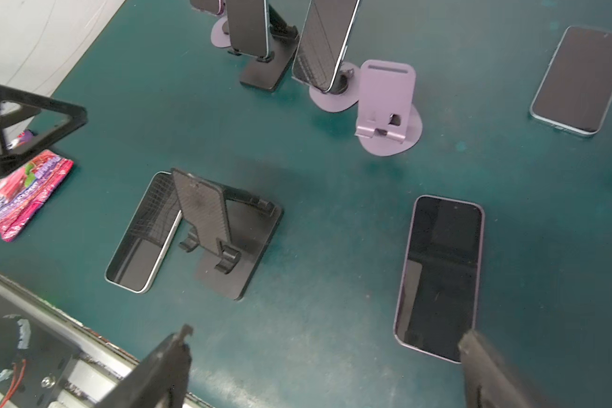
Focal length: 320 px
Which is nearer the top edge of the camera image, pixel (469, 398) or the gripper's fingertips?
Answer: The gripper's fingertips are nearer the top of the camera image than pixel (469, 398).
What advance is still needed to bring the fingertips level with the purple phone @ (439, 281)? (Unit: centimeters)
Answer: Close to 17 centimeters.
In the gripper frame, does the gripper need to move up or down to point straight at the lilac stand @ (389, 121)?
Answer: It's down.
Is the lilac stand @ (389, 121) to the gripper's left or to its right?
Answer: The answer is right.
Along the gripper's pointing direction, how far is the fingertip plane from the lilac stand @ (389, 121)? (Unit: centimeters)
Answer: About 29 centimeters along the axis.
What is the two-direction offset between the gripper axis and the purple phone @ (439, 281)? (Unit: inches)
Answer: Go 5 inches right and 6 inches down.
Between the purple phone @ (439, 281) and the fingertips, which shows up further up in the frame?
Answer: The purple phone @ (439, 281) is further up in the frame.
